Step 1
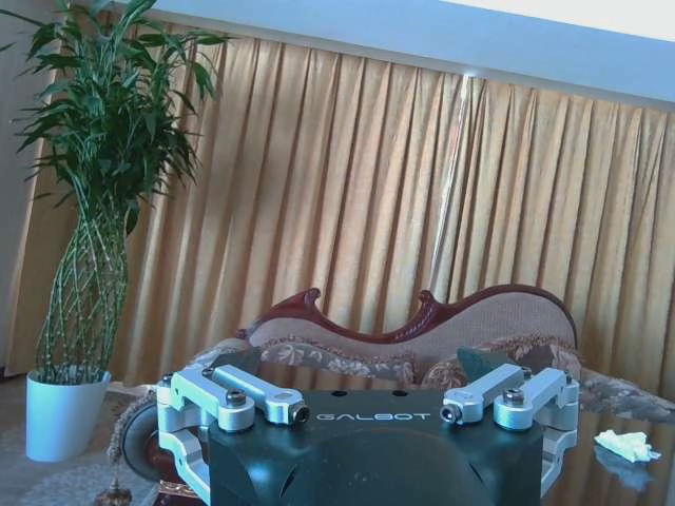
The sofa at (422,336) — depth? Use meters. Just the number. 2.07
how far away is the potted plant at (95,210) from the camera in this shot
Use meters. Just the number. 1.86
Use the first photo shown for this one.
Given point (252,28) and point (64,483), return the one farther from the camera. point (252,28)
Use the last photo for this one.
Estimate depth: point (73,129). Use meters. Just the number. 1.76
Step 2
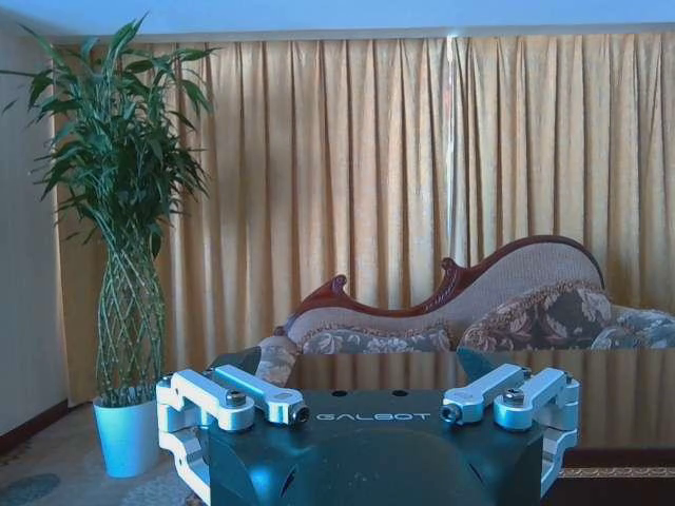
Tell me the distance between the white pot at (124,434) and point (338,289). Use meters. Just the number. 1.21
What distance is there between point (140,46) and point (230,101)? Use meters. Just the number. 0.62
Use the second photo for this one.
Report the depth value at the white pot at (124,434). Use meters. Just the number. 1.91
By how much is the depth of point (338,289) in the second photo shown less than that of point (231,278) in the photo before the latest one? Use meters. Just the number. 0.46
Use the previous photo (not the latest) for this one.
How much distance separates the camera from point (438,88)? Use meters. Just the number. 2.64
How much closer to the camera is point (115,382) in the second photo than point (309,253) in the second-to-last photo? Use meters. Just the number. 0.62
